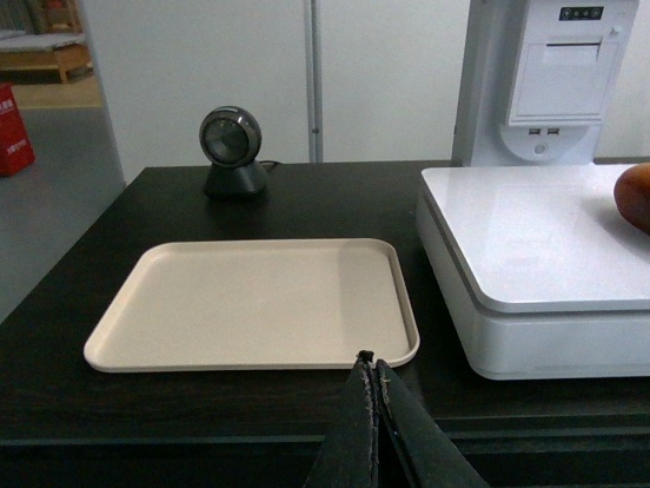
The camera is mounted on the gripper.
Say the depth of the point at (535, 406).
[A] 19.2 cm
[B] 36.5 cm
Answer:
[B]
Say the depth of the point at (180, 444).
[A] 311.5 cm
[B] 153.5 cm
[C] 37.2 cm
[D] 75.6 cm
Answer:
[C]
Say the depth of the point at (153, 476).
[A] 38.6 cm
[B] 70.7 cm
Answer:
[A]
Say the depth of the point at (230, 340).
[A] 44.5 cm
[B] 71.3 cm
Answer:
[A]
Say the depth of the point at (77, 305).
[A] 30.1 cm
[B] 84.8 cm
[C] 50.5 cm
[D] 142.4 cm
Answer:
[C]
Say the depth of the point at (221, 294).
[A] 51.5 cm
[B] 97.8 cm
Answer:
[A]
